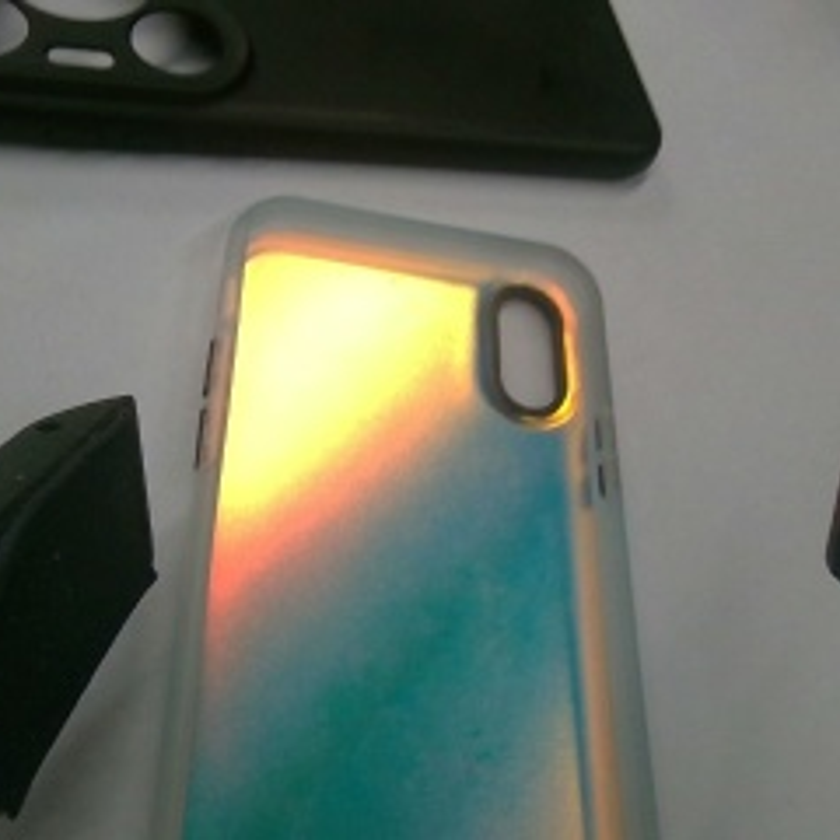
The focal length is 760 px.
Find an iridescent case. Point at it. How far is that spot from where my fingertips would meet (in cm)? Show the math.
Where the fingertips would meet: pixel (474, 470), depth ≈ 11.4 cm
Iridescent case: pixel (407, 701), depth ≈ 12.3 cm
Ahead = object depth - fingertip depth = 12.3 - 11.4 = 0.9 cm
Right of the fingertips ≈ -1.0 cm
Down from the fingertips ≈ 3.8 cm
Straight-line distance = sqrt(ahead^2 + right^2 + down^2) = sqrt(0.9^2 + (-1.0)^2 + 3.8^2) = 4.0 cm
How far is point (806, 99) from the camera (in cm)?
22.7
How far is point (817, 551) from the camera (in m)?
0.159
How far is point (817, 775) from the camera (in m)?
0.139
